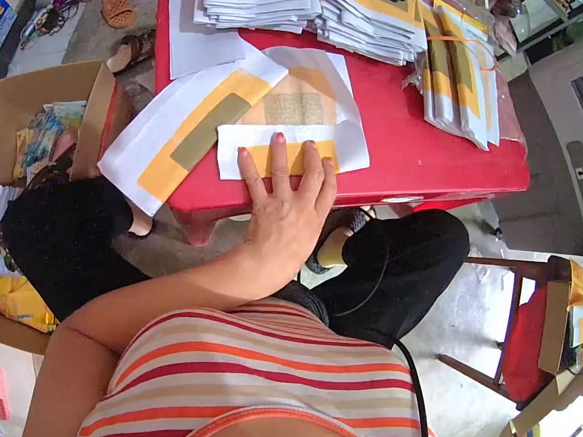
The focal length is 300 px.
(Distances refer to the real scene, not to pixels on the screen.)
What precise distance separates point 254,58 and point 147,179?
0.197 metres

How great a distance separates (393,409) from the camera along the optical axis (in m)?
0.176

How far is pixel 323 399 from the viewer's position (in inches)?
6.68

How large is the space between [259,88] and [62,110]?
2.520 ft

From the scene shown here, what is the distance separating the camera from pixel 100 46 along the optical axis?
755 millimetres

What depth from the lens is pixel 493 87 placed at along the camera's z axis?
1.402 feet

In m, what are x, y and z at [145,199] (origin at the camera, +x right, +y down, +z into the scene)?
(-0.154, -0.023, 0.295)

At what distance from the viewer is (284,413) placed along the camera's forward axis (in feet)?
0.499

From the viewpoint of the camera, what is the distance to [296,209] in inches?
12.06

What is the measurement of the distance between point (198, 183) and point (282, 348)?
0.668 ft

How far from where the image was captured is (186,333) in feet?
0.589

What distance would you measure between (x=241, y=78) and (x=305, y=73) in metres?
0.082

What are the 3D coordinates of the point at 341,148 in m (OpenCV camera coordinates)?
(0.061, -0.084, 0.354)

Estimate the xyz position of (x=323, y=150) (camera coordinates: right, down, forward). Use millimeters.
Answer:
(39, -81, 351)

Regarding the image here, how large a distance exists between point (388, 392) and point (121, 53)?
41.05 inches

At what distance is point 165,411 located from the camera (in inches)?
5.29

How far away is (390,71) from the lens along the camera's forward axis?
15.15 inches
